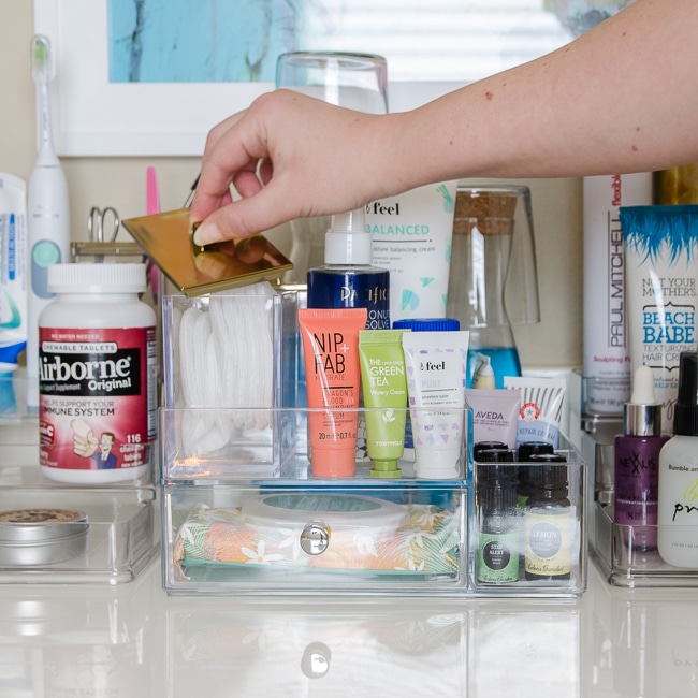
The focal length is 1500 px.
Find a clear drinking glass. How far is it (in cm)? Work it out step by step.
Location: (338, 91)
Endpoints: (300, 282), (340, 53)
Apparent size = √((340 - 300)² + (282 - 53)²) = 232 px
True size ≈ 15.7 cm
Depth = focal length × true size / apparent size = 1500 × 15.7 / 232 = 101.5 cm
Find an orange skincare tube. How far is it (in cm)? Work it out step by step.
Location: (333, 386)
Endpoints: (331, 310), (333, 476)
Apparent size = √((333 - 331)² + (476 - 310)²) = 166 px
True size ≈ 9.5 cm
Depth = focal length × true size / apparent size = 1500 × 9.5 / 166 = 85.8 cm
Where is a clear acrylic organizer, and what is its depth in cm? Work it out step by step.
Location: (335, 524)
Endpoints: (164, 508), (586, 547)
Apparent size = √((586 - 164)² + (547 - 508)²) = 424 px
True size ≈ 24.1 cm
Depth = focal length × true size / apparent size = 1500 × 24.1 / 424 = 85.3 cm
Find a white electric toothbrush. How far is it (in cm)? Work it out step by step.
Location: (43, 215)
Endpoints: (37, 408), (46, 38)
Apparent size = √((46 - 37)² + (408 - 38)²) = 370 px
True size ≈ 25.9 cm
Depth = focal length × true size / apparent size = 1500 × 25.9 / 370 = 105.0 cm
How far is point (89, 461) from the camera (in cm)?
92.2
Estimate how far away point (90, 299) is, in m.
0.918
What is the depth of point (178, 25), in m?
1.063
